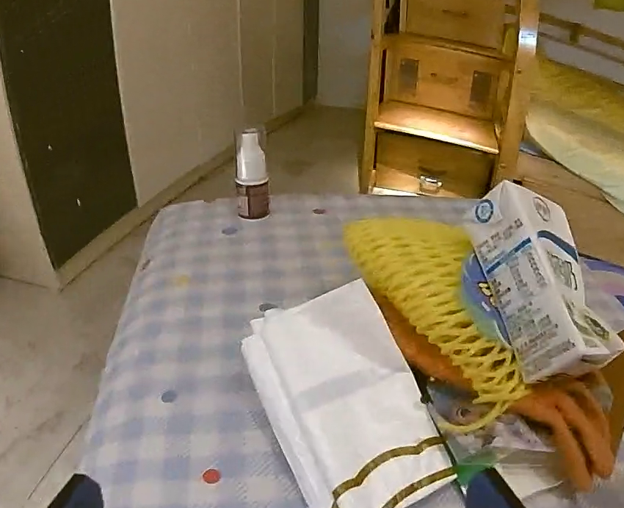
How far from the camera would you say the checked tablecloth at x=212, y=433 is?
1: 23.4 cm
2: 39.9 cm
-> 1
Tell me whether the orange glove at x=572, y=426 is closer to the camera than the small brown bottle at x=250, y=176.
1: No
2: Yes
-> 2
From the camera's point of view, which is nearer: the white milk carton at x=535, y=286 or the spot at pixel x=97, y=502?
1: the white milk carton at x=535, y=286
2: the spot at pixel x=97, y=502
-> 2
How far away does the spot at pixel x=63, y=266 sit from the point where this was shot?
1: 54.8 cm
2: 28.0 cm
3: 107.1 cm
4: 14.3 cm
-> 3
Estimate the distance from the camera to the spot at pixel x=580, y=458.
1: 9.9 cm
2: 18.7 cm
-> 2
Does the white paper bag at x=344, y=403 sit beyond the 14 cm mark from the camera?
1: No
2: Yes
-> 2
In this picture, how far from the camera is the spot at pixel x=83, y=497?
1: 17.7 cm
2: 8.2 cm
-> 2
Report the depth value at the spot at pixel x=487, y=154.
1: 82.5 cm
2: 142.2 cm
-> 2
